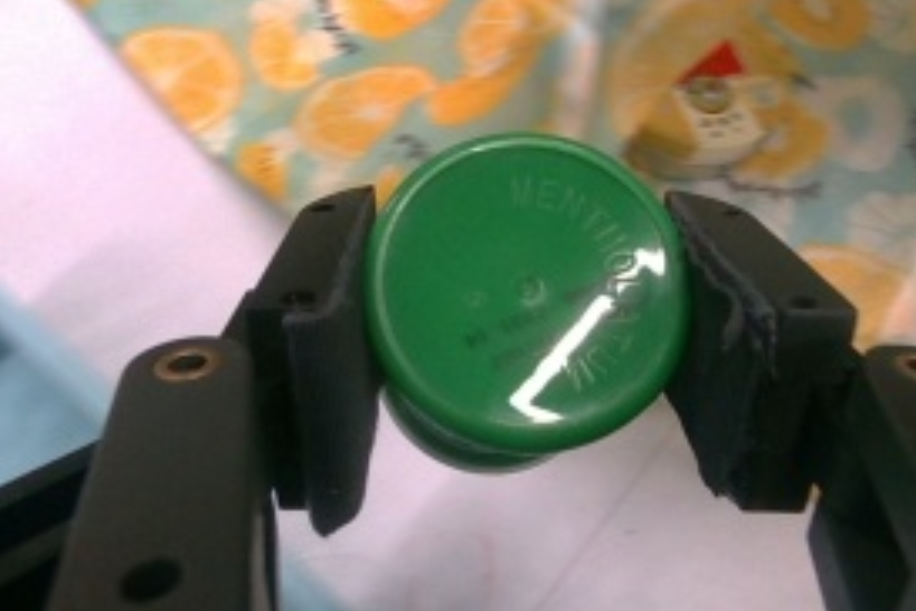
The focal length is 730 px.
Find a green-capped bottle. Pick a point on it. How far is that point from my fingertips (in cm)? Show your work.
Where the fingertips would meet: at (502, 287), depth ≈ 10.8 cm
Green-capped bottle: at (528, 317), depth ≈ 8.0 cm
Ahead = object depth - fingertip depth = 8.0 - 10.8 = -2.8 cm
Right of the fingertips ≈ 0.2 cm
Down from the fingertips ≈ 0.4 cm
Total distance = sqrt(ahead^2 + right^2 + down^2) = sqrt((-2.8)^2 + 0.2^2 + 0.4^2) = 2.8 cm
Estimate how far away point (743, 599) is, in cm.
22.2
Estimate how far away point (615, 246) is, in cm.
8.4
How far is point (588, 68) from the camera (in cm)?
17.9
